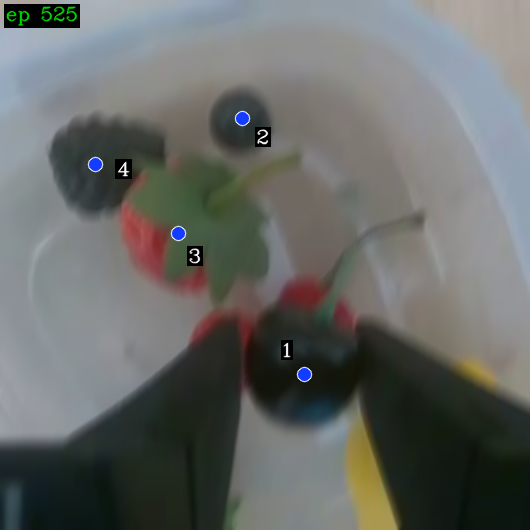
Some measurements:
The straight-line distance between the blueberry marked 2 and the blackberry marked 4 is 36 mm.
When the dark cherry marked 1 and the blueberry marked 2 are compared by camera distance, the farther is the blueberry.
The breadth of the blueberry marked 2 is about 15 mm.
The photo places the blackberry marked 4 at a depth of 109 mm.
